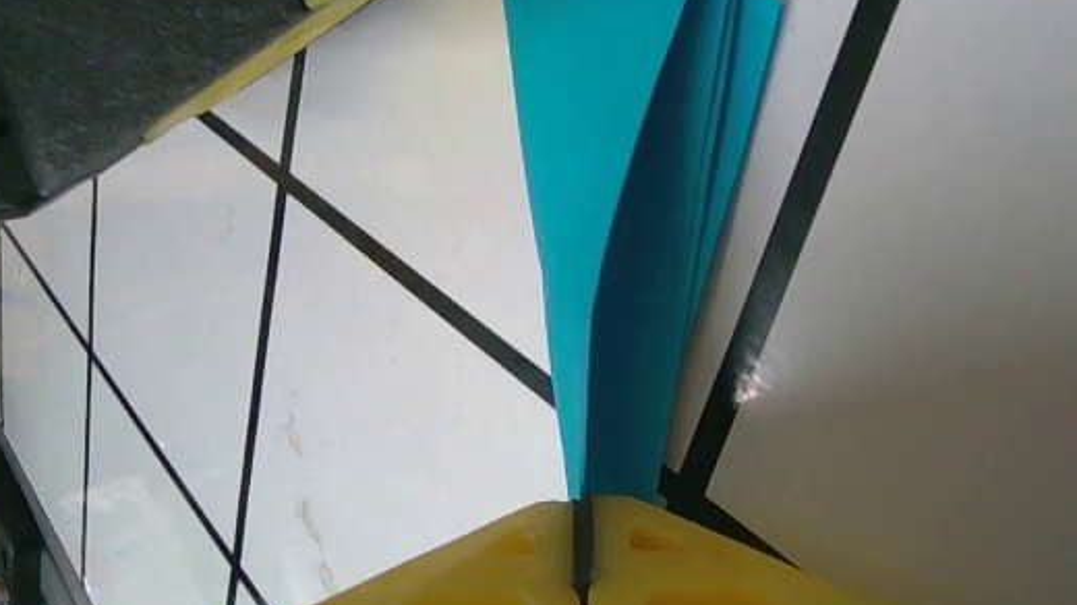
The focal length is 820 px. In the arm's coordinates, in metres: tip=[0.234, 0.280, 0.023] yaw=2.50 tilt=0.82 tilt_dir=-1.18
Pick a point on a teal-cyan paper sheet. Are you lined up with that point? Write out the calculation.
Teal-cyan paper sheet: at (638, 34)
Where the gripper would land if it went straight down: (655, 511)
Offset right in the picture ≈ 0.003 m
Offset up in the picture ≈ 0.058 m
Picture right, in the arm's axes = (cos(yaw), sin(yaw)) = (cos(2.50), sin(2.50)) = (-0.801, 0.598)
Picture up, in the arm's axes = (-sin(yaw), cos(yaw)) = (-0.598, -0.801)
Move = offset right * picture right + offset up * picture up = 0.003 * (-0.801, 0.598) + 0.058 * (-0.598, -0.801) = (-0.037, -0.045) m
Target = tip + move = (0.234, 0.280) + (-0.037, -0.045) = (0.197, 0.235) m
Distance to move = sqrt((-0.037)^2 + (-0.045)^2) = 0.058 m
Lined up (within 0.02 m)? 0.058 >= 0.02, so no
